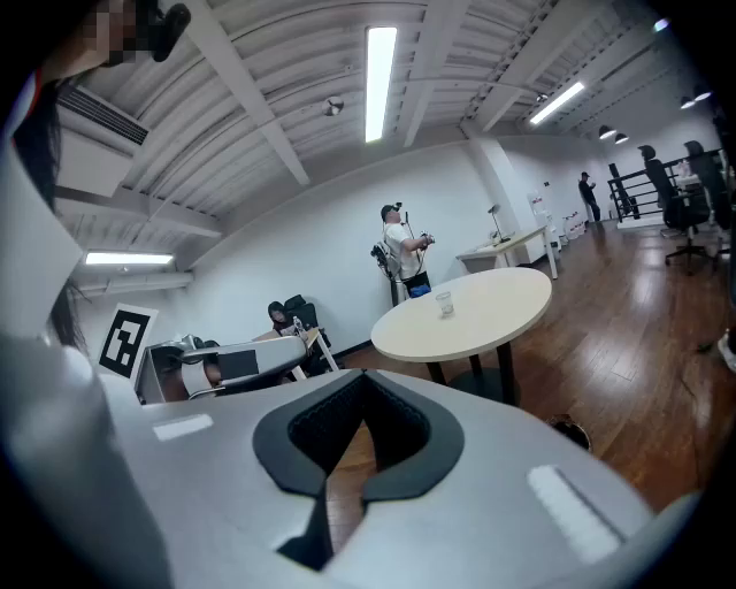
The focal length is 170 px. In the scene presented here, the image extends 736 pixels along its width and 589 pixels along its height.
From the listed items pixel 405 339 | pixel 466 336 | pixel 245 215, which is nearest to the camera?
pixel 466 336

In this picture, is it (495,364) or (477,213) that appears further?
(477,213)

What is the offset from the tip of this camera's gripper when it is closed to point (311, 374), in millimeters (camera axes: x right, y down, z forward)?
(-561, 782, 1440)

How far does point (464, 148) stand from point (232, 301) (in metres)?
4.228

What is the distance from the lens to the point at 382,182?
6.921ft

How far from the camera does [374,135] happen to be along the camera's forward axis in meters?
1.248

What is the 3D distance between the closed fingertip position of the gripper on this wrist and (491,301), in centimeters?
67.2

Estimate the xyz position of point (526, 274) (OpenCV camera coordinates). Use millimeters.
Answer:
(720, -66, 637)

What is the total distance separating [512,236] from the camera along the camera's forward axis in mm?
1683

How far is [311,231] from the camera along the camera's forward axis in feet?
7.051

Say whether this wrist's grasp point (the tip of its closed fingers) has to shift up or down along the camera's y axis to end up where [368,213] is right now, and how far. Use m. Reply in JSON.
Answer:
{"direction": "up", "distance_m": 1.035}

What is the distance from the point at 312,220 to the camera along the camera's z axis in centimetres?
213.3

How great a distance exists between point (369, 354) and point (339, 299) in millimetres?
809

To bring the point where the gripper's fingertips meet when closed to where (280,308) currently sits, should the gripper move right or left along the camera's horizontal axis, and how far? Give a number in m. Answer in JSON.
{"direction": "left", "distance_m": 0.958}

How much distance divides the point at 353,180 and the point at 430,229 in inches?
48.26

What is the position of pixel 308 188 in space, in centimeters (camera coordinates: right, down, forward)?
(-78.9, -131.4, 201.3)

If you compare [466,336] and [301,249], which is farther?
[301,249]

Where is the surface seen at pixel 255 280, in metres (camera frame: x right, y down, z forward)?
(-1.584, -0.122, 2.175)

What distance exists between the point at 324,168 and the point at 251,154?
3.099 feet

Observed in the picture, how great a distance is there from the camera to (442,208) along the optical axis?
216.1 centimetres

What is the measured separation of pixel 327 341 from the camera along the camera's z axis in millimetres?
2087

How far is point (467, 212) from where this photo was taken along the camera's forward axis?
2173 millimetres

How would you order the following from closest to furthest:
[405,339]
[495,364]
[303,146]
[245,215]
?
[405,339] → [495,364] → [303,146] → [245,215]

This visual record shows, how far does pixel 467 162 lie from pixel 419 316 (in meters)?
2.752

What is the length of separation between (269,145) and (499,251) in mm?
2523

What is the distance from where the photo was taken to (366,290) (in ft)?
7.406

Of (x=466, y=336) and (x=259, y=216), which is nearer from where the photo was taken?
(x=466, y=336)
